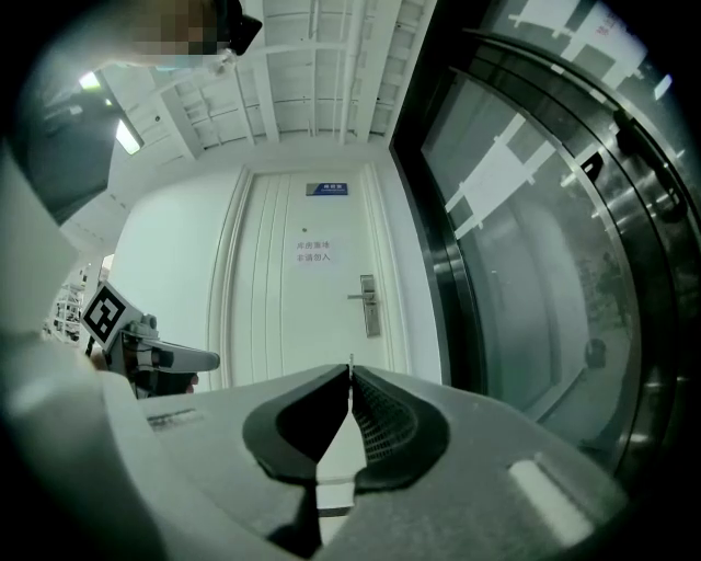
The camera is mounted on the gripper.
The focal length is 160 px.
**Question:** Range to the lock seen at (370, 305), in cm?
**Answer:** Maybe 85.1 centimeters.

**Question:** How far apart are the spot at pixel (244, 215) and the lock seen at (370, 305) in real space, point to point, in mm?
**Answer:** About 969 millimeters.

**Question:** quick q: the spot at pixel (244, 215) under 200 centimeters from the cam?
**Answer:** yes

